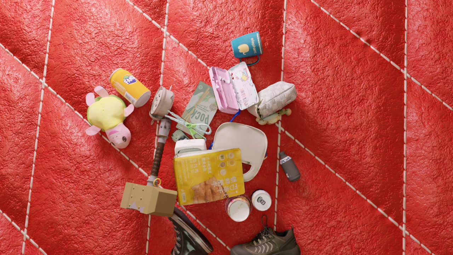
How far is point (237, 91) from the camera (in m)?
1.097
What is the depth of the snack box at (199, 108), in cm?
116.2
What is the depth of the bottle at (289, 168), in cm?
114.1
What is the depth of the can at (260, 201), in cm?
109.3
